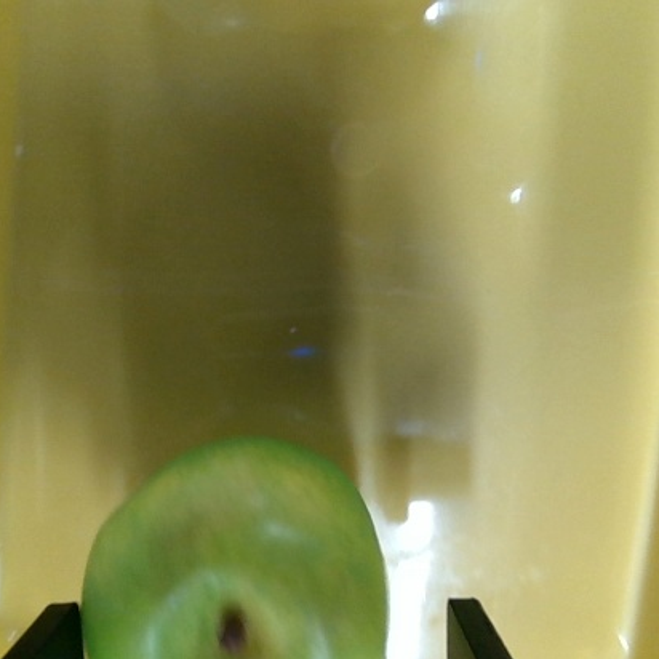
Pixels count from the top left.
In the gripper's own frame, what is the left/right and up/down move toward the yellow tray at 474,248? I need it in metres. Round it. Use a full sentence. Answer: For a straight-on approach to the yellow tray at 474,248, shift the end effector 0.06 m to the right and 0.10 m up.
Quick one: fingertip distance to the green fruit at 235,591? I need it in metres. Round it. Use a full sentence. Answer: Measured at the fingertips, my distance to the green fruit at 235,591 is 0.04 m.
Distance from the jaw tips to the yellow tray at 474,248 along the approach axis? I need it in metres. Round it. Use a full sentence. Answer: Only counting the approach direction, the yellow tray at 474,248 is forward of the fingertip plane by 0.04 m.
